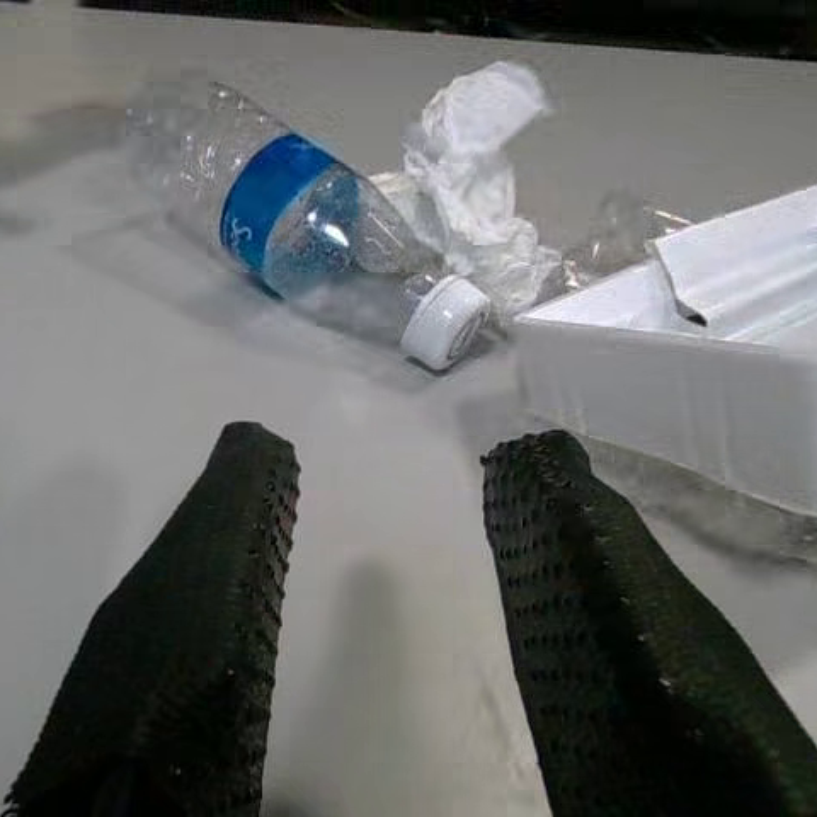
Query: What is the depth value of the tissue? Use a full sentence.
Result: In this image, the depth of the tissue is roughly 22.4 centimetres.
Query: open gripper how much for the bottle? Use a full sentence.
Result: Side to side, the width of the bottle is about 4.8 centimetres.
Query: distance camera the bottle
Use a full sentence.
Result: The distance between the lens and the bottle is 23.3 centimetres.
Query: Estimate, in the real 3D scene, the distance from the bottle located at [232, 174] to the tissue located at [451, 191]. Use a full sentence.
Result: Taking depth into account, the bottle located at [232, 174] and the tissue located at [451, 191] are 7.4 centimetres apart.
